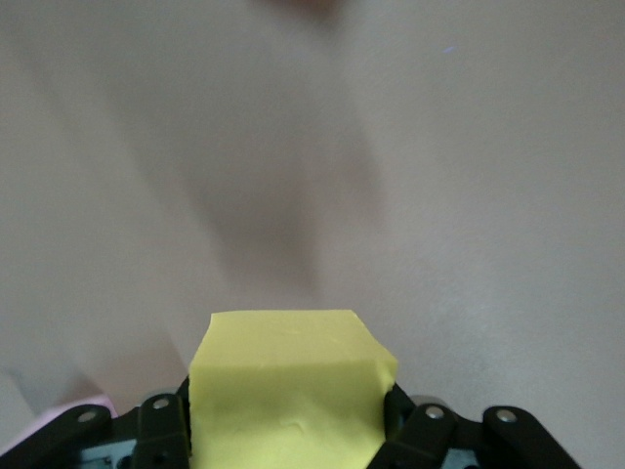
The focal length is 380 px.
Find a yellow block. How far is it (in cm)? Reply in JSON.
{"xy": [289, 386], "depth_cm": 11.2}
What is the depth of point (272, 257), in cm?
25.6
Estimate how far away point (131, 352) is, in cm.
28.8
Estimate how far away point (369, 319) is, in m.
0.26
